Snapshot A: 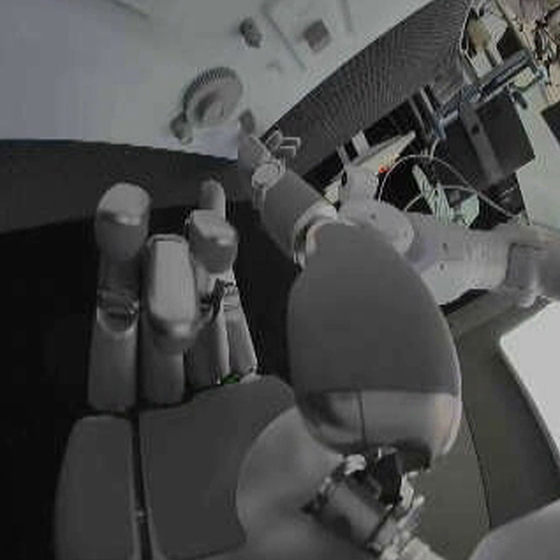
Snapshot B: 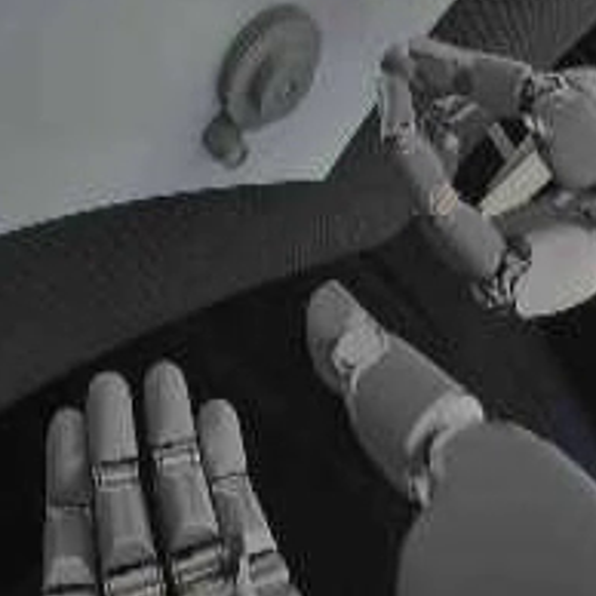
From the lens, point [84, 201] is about 0.195 meters away.
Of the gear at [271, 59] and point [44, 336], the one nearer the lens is the gear at [271, 59].
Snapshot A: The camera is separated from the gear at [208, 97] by 0.176 meters.
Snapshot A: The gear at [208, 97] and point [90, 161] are 0.125 meters apart.
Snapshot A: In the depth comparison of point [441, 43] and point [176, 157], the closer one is point [176, 157].
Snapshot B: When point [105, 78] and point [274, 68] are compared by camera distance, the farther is point [274, 68].
